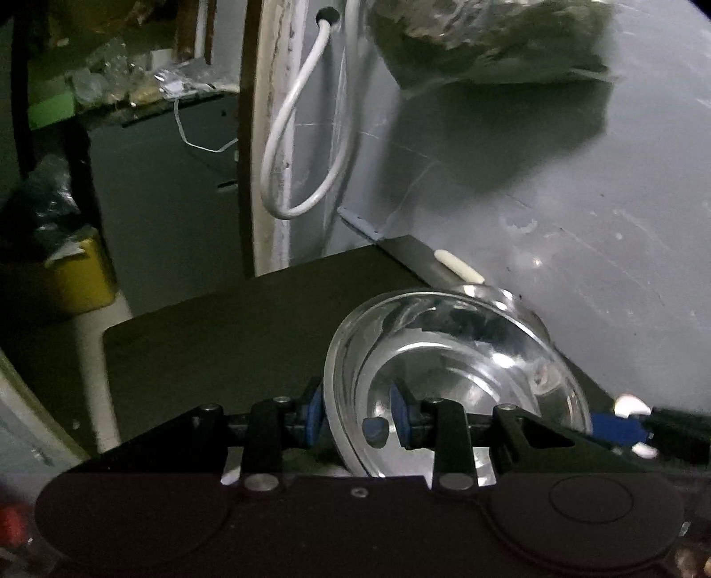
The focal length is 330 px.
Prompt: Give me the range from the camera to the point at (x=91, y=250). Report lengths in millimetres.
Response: About 1051 mm

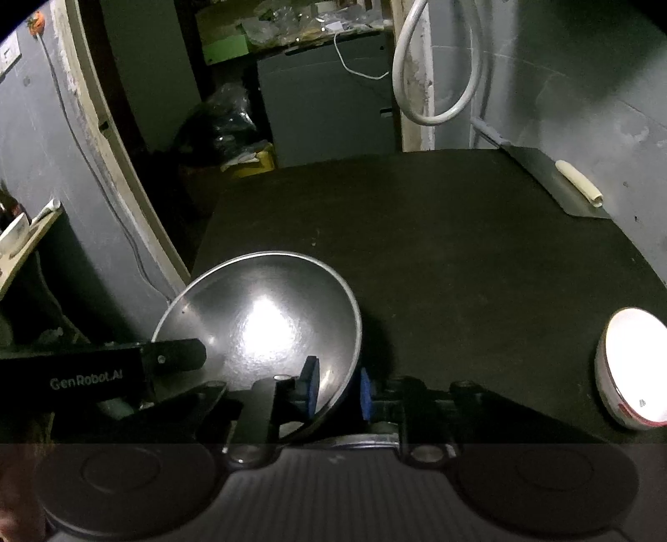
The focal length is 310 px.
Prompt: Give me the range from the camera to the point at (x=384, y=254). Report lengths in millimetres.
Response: About 263 mm

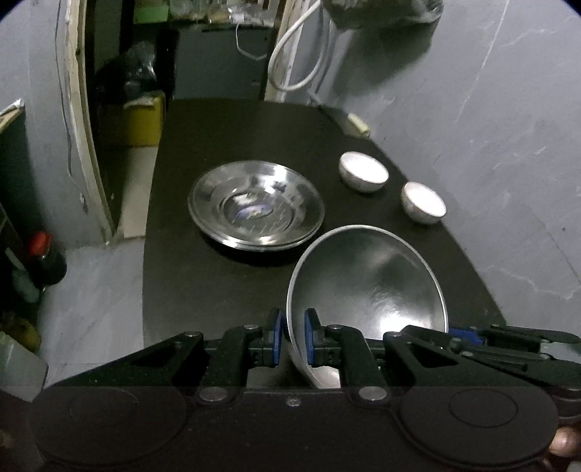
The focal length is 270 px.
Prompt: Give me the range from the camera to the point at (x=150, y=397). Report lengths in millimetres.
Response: About 51 mm

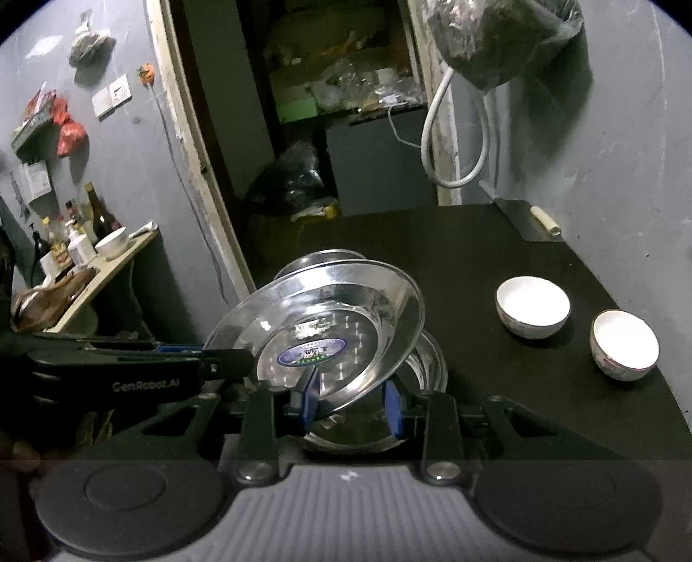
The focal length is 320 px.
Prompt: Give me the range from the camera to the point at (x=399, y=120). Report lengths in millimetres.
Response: About 1081 mm

